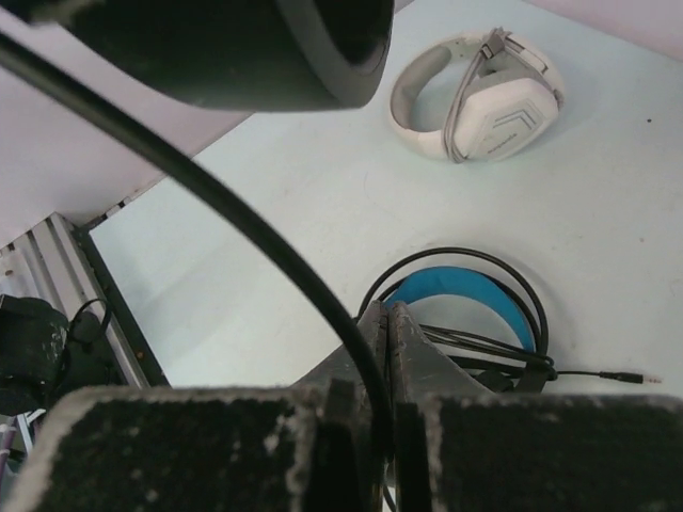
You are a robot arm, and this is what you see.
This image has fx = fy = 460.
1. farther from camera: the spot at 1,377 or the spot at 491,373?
the spot at 1,377
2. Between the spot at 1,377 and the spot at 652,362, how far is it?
about 549 millimeters
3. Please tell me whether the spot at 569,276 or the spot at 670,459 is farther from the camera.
the spot at 569,276
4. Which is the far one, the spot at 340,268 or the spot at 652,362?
the spot at 340,268
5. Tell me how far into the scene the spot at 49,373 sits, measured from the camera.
about 428 millimeters
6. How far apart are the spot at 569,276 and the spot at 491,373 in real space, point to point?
about 156 millimeters
